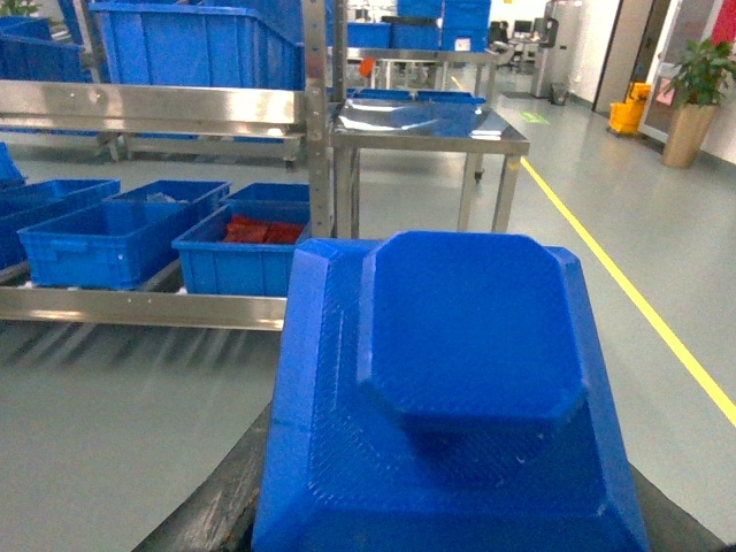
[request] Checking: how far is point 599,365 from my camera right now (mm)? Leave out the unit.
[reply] 64
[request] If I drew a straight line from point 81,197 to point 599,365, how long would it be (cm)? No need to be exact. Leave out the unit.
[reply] 210
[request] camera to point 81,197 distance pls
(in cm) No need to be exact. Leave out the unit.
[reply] 177
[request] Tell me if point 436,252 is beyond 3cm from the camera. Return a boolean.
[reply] true
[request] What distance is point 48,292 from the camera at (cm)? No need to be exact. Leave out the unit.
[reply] 130
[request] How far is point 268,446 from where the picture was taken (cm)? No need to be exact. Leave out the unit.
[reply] 7
